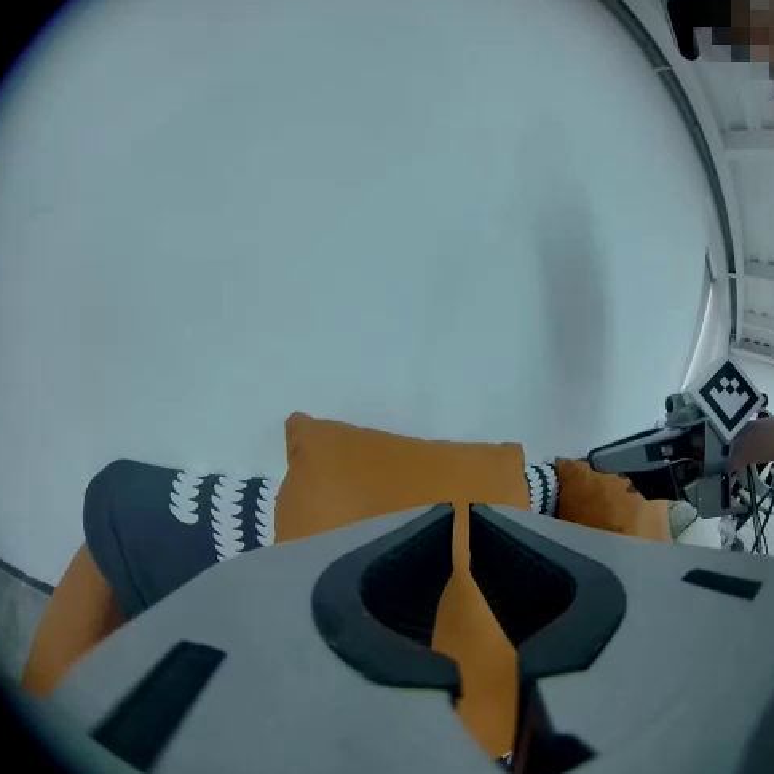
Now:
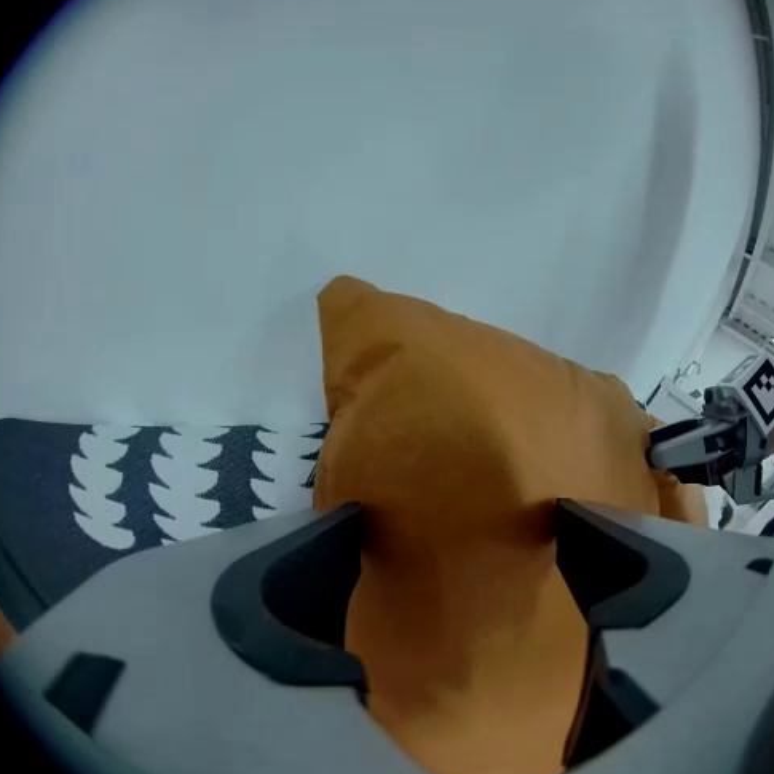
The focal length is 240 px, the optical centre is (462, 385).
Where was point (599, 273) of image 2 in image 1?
[490, 368]
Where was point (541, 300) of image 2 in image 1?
[435, 400]
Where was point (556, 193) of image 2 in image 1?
[424, 333]
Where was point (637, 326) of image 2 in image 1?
[568, 392]
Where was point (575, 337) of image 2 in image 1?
[482, 418]
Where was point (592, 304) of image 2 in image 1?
[493, 390]
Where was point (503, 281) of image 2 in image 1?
[396, 396]
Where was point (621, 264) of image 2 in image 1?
[517, 353]
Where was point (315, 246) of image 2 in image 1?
[288, 396]
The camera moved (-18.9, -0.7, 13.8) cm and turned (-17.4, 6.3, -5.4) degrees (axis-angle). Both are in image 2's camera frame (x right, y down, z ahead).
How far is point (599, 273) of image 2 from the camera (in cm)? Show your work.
Same point in image 1: (490, 368)
Lens distortion: too large to triangulate
Depth by eye ≈ 31.3 cm
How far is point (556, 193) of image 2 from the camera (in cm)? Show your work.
Same point in image 1: (424, 333)
Lens distortion: too large to triangulate
Depth by eye ≈ 20.3 cm
